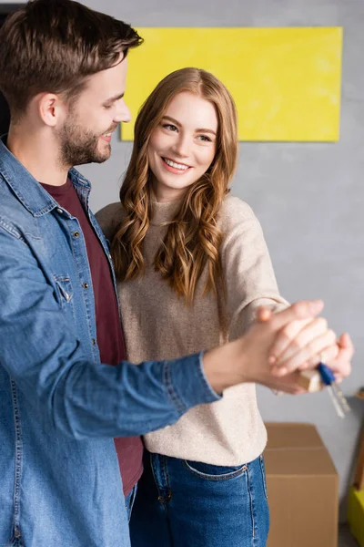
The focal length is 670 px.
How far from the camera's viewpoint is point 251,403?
1465 mm

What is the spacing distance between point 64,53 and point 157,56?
1468 mm

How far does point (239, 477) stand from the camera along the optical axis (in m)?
1.42

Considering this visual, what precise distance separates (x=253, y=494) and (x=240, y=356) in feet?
2.08

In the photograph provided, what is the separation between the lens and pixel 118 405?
0.91 meters

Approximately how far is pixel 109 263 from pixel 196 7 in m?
1.51

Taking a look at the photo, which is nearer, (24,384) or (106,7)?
(24,384)

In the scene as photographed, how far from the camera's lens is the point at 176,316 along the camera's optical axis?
1.41m

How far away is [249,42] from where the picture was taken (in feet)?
8.27

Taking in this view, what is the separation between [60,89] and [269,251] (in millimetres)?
1642

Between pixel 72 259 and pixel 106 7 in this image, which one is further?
pixel 106 7

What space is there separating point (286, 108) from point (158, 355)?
57.6 inches

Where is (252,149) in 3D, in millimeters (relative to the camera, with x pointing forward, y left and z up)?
(2629, -275, 485)

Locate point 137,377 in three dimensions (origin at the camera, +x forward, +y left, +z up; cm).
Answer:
(91, 6, -14)

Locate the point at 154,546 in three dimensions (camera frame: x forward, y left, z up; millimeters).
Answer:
(1544, 64, -625)

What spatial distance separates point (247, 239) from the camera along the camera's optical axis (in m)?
1.34

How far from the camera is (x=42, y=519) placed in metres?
1.17

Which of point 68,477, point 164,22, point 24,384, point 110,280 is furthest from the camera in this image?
point 164,22

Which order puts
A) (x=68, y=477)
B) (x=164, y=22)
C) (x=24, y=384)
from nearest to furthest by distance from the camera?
(x=24, y=384) → (x=68, y=477) → (x=164, y=22)

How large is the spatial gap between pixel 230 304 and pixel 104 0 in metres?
1.71

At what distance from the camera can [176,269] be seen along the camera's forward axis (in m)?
1.40

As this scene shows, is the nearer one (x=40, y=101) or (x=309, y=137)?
(x=40, y=101)

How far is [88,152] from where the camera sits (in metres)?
1.24
